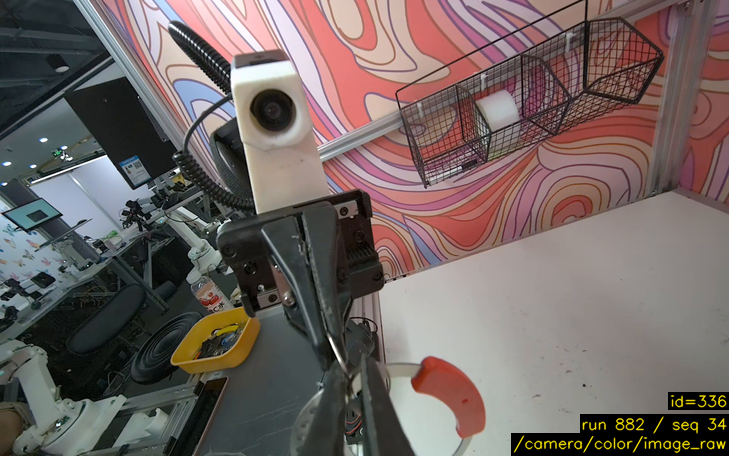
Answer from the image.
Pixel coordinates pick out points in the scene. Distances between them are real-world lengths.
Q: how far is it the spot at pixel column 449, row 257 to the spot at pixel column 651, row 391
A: 0.444 metres
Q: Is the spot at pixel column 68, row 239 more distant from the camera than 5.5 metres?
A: no
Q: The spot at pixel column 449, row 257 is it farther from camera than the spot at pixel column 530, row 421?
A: yes
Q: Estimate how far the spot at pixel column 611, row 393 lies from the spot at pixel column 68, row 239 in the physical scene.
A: 3.514 metres
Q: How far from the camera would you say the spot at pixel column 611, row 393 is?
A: 0.365 metres
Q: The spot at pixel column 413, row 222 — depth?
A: 0.715 metres
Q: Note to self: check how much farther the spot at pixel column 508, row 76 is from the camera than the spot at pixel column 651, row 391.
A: 0.164 metres
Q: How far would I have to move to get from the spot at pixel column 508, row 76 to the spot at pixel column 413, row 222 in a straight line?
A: 0.367 metres
